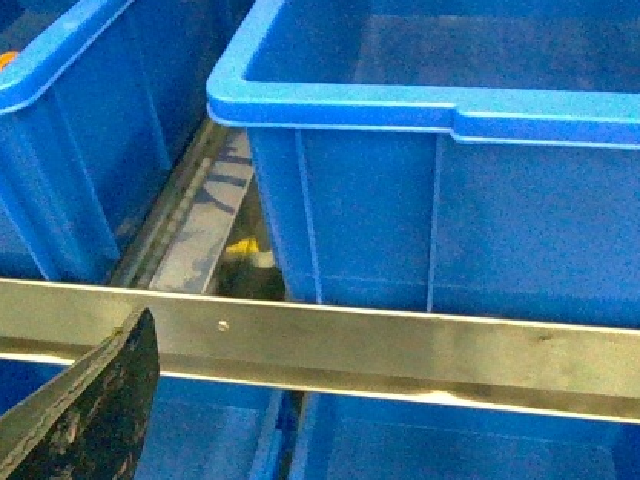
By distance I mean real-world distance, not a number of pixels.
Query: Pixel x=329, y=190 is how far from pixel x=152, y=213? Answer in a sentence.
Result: In the real scene, pixel x=152, y=213 and pixel x=329, y=190 are separated by 20.7 centimeters, point to point.
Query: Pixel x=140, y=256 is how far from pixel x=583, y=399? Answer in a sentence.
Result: In the real scene, pixel x=583, y=399 and pixel x=140, y=256 are separated by 30.4 centimeters, point to point.
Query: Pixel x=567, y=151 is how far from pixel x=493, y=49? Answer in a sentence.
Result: In the real scene, pixel x=493, y=49 and pixel x=567, y=151 are separated by 42.0 centimeters, point to point.
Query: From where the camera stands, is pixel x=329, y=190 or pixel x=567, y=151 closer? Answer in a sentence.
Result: In the comparison between pixel x=329, y=190 and pixel x=567, y=151, the closer to the camera is pixel x=567, y=151.
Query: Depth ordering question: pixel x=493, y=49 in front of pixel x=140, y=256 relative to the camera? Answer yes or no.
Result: no
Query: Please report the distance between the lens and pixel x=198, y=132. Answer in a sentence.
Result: Measured from the camera, pixel x=198, y=132 is 55.5 centimeters away.
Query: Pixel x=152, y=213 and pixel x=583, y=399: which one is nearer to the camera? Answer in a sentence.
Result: For pixel x=152, y=213 versus pixel x=583, y=399, closer to the camera is pixel x=583, y=399.
